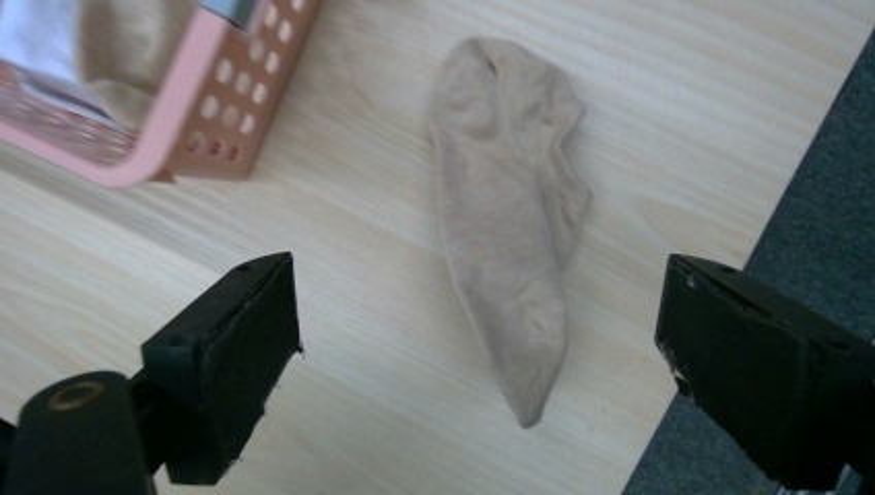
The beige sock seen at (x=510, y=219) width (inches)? 2.6
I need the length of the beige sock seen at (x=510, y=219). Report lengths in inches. 7.1
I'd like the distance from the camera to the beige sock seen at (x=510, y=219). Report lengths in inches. 8.4
